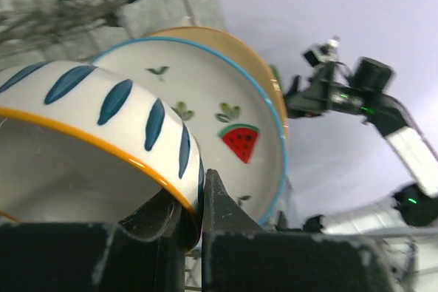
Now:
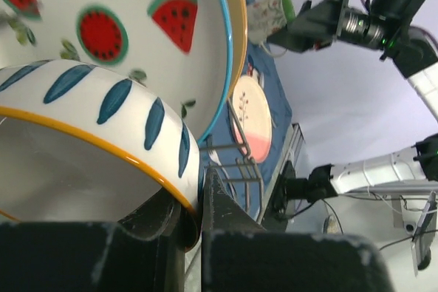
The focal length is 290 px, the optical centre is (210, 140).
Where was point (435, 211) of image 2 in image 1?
[417, 255]
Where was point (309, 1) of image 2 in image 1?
[297, 76]
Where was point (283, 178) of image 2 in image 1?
[279, 228]
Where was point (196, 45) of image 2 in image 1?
[255, 158]
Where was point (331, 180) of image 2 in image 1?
[322, 230]
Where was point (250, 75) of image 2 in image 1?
hidden
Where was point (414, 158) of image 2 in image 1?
[395, 207]
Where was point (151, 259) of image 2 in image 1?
on the gripper
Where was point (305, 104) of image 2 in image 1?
[292, 157]
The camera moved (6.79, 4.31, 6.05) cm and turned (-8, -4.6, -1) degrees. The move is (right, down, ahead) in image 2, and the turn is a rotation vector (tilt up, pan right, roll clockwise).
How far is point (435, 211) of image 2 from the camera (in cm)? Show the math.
Match in image 1: (417, 255)
Lens distortion: small
Corrected for the turn = (417, 255) rotated by (8, 4.6, 1) degrees = (442, 220)
Parallax in y = 220 − 211 = 9 px, too small to triangulate
Depth ≈ 84.9 cm
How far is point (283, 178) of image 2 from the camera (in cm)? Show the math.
Match in image 1: (279, 228)
Lens distortion: small
Corrected for the turn = (279, 228) rotated by (8, 4.6, 1) degrees = (300, 188)
Parallax in x = 300 − 283 = 17 px
Pixels from centre = 300 − 210 = 90 px
Depth = (focal length × move right − pixels from centre × move ahead) / parallax = (290 × 6.79 − 90 × 6.05) / 17 = (1969.1 − 544.5) / 17 = 1424.6 / 17 = 83.8 cm
